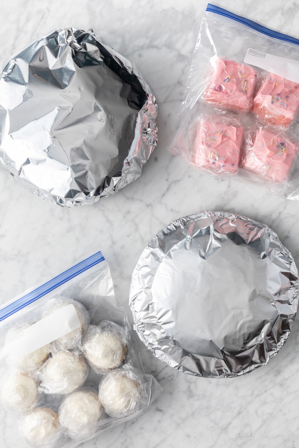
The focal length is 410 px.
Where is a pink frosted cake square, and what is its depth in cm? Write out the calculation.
Pixel: (217, 144)
Endpoints: (213, 115), (220, 172)
Size in the image = sqrt((220 - 213)^2 + (172 - 115)^2) = 57 px
Physical size: about 8.4 cm
Distance = focal length * physical size / size in the image = 410 * 8.4 / 57 = 60.4 cm
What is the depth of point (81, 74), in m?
0.574
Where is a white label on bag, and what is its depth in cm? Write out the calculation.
Pixel: (44, 331)
Endpoints: (9, 351), (76, 313)
Size in the image = sqrt((76 - 9)^2 + (351 - 313)^2) = 77 px
Physical size: about 10.6 cm
Distance = focal length * physical size / size in the image = 410 * 10.6 / 77 = 56.4 cm
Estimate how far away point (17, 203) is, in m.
0.667
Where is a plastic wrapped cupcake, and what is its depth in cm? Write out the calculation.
Pixel: (121, 393)
Endpoints: (117, 416), (124, 367)
Size in the image = sqrt((124 - 117)^2 + (416 - 367)^2) = 49 px
Physical size: about 7.0 cm
Distance = focal length * physical size / size in the image = 410 * 7.0 / 49 = 58.6 cm
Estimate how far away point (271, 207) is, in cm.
65.8
